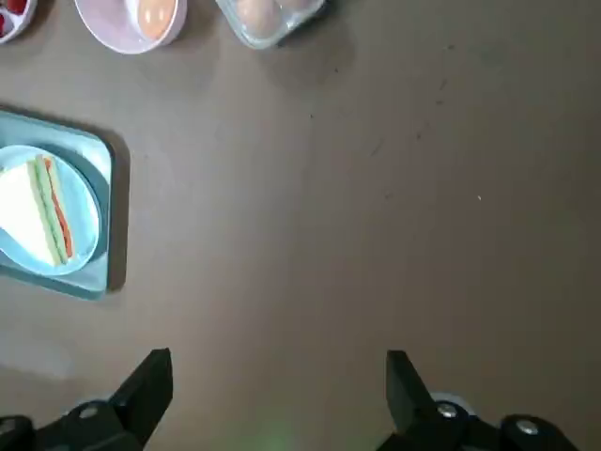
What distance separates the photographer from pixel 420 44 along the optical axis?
38.3 cm

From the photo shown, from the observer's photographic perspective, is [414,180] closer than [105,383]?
Yes

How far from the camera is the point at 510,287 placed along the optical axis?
45.1 centimetres

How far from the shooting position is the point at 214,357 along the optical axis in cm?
55.8

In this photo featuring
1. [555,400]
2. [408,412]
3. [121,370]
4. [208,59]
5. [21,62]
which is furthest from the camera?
[121,370]

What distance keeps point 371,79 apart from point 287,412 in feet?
1.625

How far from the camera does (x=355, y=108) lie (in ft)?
1.357

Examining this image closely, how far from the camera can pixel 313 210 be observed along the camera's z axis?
460mm

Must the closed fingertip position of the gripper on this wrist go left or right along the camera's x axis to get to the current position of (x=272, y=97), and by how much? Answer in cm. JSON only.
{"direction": "left", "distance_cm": 2.5}

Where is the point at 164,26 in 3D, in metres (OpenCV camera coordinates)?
(-0.148, -0.217, 0.391)

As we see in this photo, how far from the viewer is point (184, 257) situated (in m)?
0.511

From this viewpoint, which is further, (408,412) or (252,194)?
(252,194)

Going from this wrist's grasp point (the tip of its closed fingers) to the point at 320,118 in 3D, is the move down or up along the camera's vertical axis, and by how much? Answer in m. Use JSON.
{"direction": "up", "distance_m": 0.181}

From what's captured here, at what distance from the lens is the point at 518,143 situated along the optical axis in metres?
0.398

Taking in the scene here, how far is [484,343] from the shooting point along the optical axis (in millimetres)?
480

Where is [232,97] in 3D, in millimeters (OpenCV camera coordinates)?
(-82, -154, 431)

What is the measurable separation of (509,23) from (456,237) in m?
0.232

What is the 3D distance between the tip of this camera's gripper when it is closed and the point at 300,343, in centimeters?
38.7

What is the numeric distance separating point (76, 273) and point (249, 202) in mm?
295

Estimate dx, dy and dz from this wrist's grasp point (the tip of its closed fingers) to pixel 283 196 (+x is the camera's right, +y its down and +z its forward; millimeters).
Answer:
(-15, -93, 305)

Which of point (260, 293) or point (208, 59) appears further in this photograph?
point (260, 293)

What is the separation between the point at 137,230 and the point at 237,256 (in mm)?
147

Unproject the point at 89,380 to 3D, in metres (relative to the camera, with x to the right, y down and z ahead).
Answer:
(-0.362, 0.261, 0.616)

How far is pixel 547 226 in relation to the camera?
421mm

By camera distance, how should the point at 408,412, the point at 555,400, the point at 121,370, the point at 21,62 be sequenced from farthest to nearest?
the point at 121,370 → the point at 555,400 → the point at 21,62 → the point at 408,412

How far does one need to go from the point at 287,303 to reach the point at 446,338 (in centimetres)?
22.0

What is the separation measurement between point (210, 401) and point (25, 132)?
478mm
